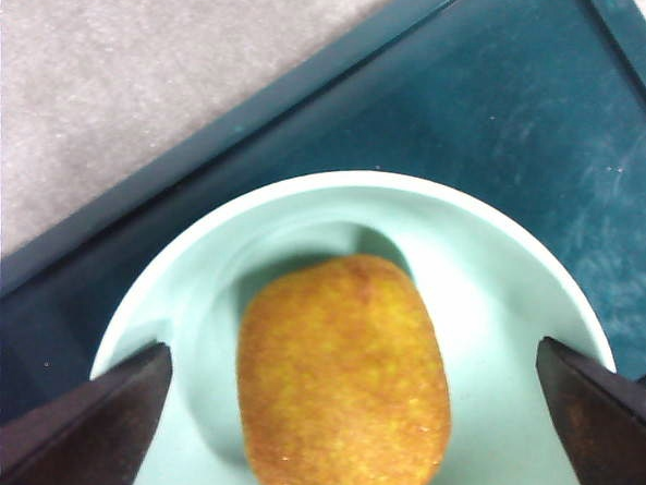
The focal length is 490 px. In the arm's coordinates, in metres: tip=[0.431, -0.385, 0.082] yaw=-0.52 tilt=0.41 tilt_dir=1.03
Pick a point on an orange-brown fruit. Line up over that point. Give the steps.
Orange-brown fruit: at (342, 382)
Spot straight below the gripper: (360, 353)
Error right in the picture ≈ -0.004 m
Error up in the picture ≈ -0.007 m
Picture right, in the arm's axes = (cos(yaw), sin(yaw)) = (cos(-0.52), sin(-0.52)) = (0.868, -0.497)
Picture up, in the arm's axes = (-sin(yaw), cos(yaw)) = (0.497, 0.868)
Move = error right × picture right + error up × picture up = -0.004 × (0.868, -0.497) + (-0.007) × (0.497, 0.868) = (-0.007, -0.004) m
New position = tip + move = (0.431, -0.385) + (-0.007, -0.004) = (0.424, -0.389) m
Distance to move = √((-0.007)² + (-0.004)²) = 0.008 m
Lined up before the move (within 0.02 m)? 0.008 < 0.02, so yes
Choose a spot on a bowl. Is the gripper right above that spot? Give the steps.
Bowl: at (490, 267)
Spot straight below the gripper: (360, 353)
Error right in the picture ≈ 0.040 m
Error up in the picture ≈ 0.021 m
Picture right, in the arm's axes = (cos(yaw), sin(yaw)) = (cos(-0.52), sin(-0.52)) = (0.868, -0.497)
Picture up, in the arm's axes = (-sin(yaw), cos(yaw)) = (0.497, 0.868)
Move = error right × picture right + error up × picture up = 0.040 × (0.868, -0.497) + 0.021 × (0.497, 0.868) = (0.045, -0.002) m
New position = tip + move = (0.431, -0.385) + (0.045, -0.002) = (0.476, -0.387) m
Distance to move = √(0.045² + (-0.002)²) = 0.045 m
Lined up (within 0.02 m)? 0.045 ≥ 0.02, so no
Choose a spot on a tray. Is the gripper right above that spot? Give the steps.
Tray: at (524, 114)
Spot straight below the gripper: (360, 353)
Error right in the picture ≈ 0.058 m
Error up in the picture ≈ 0.074 m
Picture right, in the arm's axes = (cos(yaw), sin(yaw)) = (cos(-0.52), sin(-0.52)) = (0.868, -0.497)
Picture up, in the arm's axes = (-sin(yaw), cos(yaw)) = (0.497, 0.868)
Move = error right × picture right + error up × picture up = 0.058 × (0.868, -0.497) + 0.074 × (0.497, 0.868) = (0.087, 0.035) m
New position = tip + move = (0.431, -0.385) + (0.087, 0.035) = (0.518, -0.350) m
Distance to move = √(0.087² + 0.035²) = 0.094 m
Lined up (within 0.02 m)? 0.094 ≥ 0.02, so no
